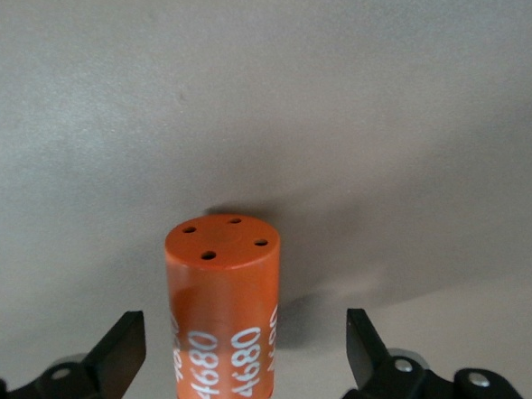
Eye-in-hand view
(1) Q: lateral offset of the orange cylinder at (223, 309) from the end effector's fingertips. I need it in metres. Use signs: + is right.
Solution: -0.006
